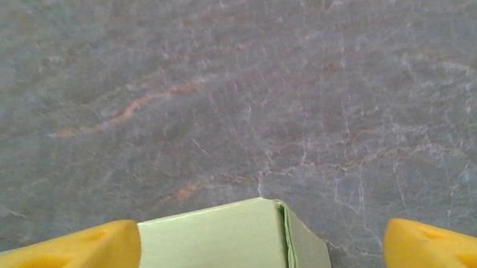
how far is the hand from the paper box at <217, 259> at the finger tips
2.6 cm
